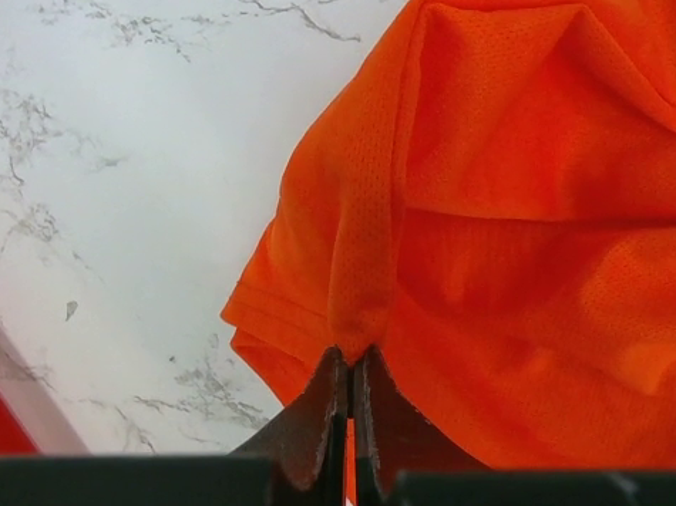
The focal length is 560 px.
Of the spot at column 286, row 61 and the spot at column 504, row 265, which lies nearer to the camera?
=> It's the spot at column 504, row 265.
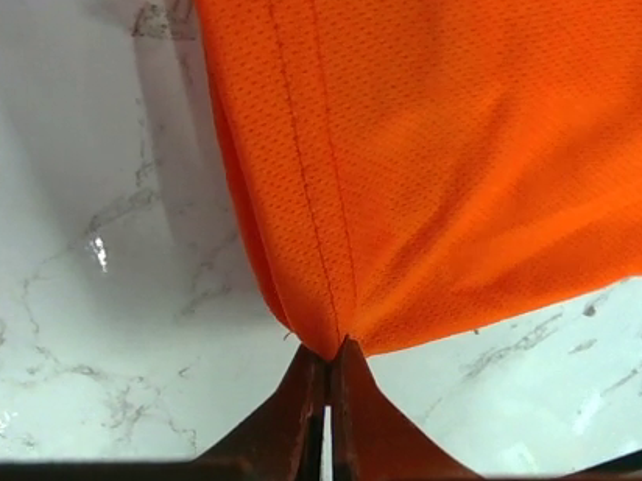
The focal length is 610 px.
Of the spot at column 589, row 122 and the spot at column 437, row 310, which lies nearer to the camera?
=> It's the spot at column 589, row 122.
